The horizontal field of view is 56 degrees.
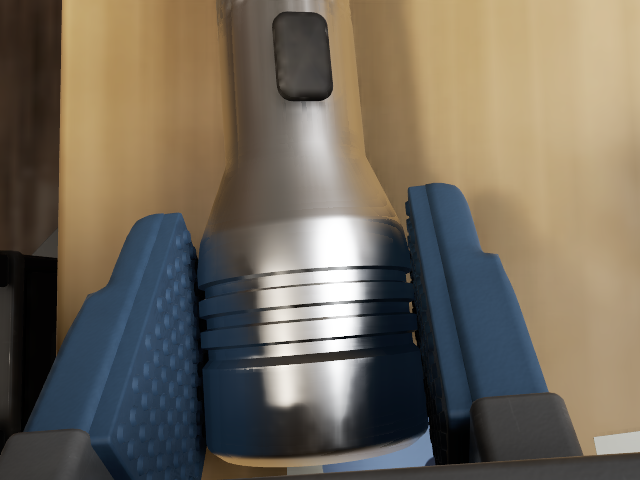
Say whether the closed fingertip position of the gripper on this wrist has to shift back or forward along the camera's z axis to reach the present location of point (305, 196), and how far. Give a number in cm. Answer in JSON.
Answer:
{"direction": "back", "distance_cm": 2.2}

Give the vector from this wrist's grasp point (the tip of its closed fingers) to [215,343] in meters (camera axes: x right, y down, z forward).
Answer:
(-0.016, 0.013, -0.020)

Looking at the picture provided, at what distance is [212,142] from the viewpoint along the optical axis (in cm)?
17.4

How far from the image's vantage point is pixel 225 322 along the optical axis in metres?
0.111

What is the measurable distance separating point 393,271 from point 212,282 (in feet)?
0.112

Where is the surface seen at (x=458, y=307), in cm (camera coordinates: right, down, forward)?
(2.0, 1.0, 9.0)

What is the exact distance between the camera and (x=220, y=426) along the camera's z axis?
10.9 cm

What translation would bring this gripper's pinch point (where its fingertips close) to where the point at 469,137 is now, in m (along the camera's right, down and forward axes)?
(0.044, -0.034, 0.036)

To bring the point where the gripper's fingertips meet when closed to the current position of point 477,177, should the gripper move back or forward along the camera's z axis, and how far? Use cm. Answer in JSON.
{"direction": "forward", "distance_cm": 3.5}

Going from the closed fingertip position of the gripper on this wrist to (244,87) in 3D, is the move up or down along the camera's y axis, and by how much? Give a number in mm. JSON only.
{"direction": "up", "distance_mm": 36}

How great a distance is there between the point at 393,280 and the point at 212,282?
34 mm

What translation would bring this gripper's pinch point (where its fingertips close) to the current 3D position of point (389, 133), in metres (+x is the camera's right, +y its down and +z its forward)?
(0.022, -0.036, 0.038)

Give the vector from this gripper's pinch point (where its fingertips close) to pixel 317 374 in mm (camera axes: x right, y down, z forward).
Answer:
(2, 16, -29)

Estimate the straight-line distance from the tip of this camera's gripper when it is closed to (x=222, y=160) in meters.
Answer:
0.057

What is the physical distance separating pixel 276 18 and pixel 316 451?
0.080m

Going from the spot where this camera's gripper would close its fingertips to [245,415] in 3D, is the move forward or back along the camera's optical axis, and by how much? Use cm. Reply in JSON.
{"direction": "back", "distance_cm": 2.7}

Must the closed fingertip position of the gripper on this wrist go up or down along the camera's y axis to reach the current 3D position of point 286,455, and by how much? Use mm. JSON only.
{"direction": "down", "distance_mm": 30}

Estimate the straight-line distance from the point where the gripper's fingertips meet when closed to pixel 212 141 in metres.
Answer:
0.062

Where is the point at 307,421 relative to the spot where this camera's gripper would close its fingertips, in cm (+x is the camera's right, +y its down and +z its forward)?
(0.1, 2.4, -3.0)

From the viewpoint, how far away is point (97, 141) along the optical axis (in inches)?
7.01
